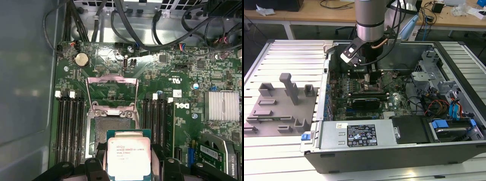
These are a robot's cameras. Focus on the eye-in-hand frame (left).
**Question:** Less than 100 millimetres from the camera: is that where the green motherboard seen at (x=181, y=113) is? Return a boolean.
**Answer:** false

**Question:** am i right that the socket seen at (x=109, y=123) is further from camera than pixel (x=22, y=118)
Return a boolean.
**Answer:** true

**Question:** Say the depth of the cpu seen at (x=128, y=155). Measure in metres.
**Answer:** 0.140 metres.

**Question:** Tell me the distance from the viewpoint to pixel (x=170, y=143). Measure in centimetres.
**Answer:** Roughly 19.5 centimetres from the viewpoint.

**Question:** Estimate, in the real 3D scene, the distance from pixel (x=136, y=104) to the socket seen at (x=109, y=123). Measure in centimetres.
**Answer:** Approximately 4.9 centimetres.

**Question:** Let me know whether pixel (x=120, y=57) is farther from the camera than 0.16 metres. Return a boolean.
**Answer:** true

